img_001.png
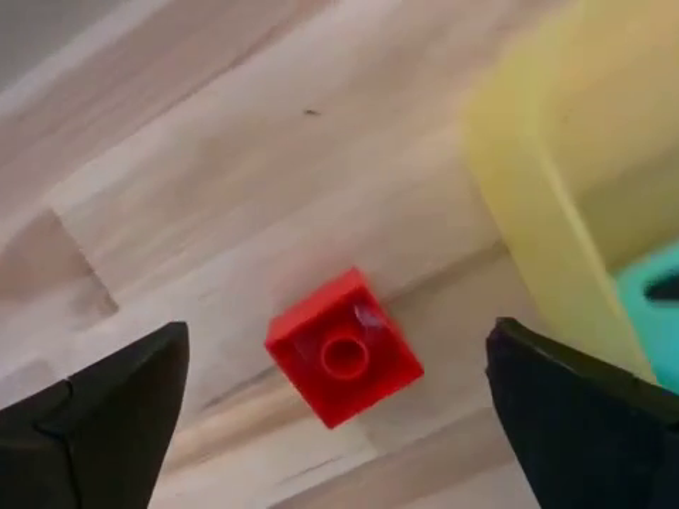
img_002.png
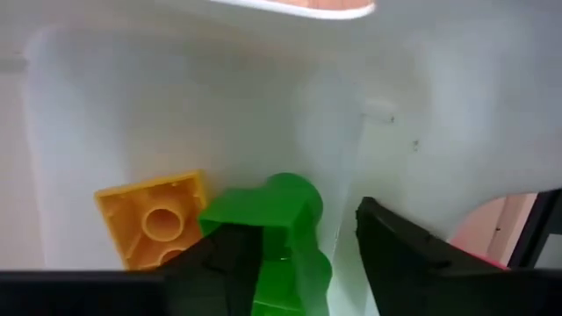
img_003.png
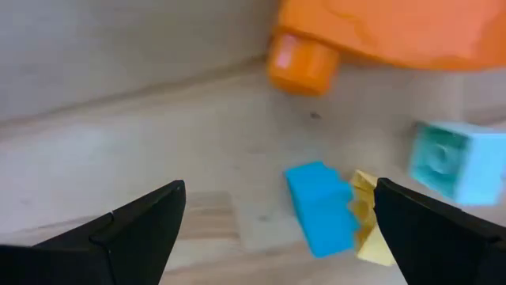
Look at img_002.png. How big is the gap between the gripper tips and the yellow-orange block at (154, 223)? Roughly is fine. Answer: 6 cm
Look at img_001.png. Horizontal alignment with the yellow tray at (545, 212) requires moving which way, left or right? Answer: right
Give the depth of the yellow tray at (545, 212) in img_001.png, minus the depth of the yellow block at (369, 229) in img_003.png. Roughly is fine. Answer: 2 cm
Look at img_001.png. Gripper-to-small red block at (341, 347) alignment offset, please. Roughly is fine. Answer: right by 0 cm; down by 1 cm
